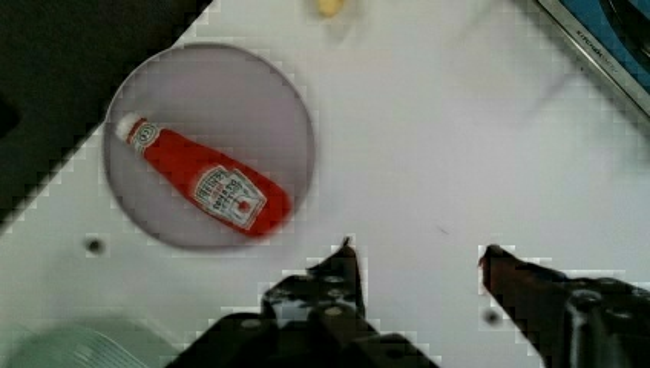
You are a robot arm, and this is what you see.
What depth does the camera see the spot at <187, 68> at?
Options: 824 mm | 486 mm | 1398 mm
486 mm
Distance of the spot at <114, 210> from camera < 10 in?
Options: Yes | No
No
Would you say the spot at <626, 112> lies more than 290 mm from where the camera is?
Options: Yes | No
Yes
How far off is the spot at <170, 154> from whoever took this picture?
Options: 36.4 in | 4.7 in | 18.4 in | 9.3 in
18.4 in
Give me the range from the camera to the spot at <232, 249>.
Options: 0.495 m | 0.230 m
0.495 m
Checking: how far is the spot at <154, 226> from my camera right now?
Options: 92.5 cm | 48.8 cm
48.8 cm
